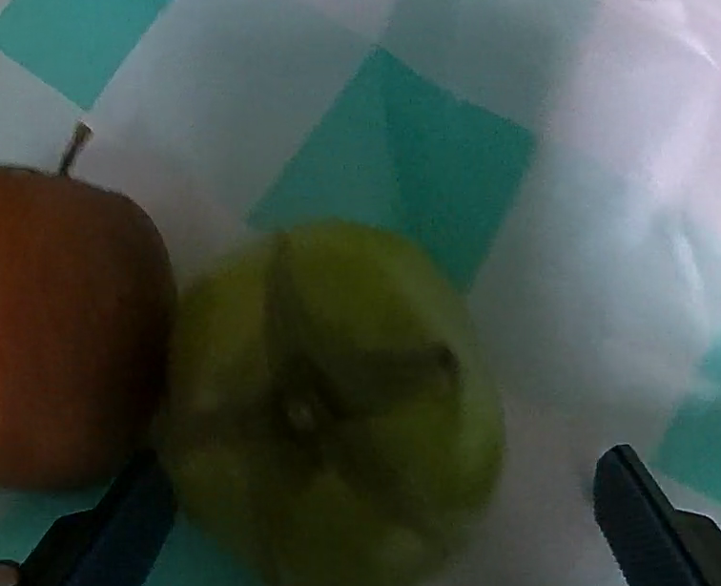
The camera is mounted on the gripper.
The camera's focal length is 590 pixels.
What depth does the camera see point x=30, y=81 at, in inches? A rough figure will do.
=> About 6 in from the camera.
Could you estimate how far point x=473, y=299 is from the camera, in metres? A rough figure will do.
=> I'd estimate 0.13 m.
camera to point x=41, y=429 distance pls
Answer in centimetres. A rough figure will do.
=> About 8 cm.
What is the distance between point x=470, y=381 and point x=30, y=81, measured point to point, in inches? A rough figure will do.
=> ~6 in
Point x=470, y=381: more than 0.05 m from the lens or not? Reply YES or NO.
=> YES.
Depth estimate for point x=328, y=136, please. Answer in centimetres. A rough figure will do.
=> It's about 14 cm away.
